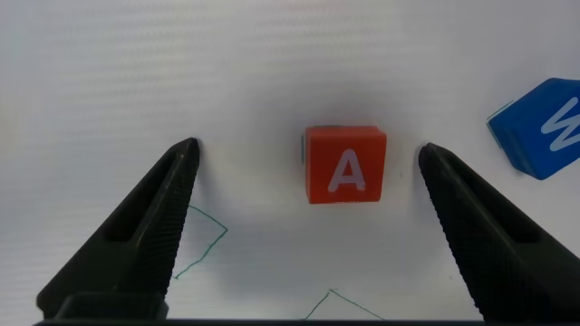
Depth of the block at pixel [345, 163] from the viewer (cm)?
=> Approximately 11.3 cm.
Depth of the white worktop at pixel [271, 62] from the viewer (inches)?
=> Around 4.5 in.
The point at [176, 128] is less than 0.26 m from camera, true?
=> yep
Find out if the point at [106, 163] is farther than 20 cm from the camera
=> nope
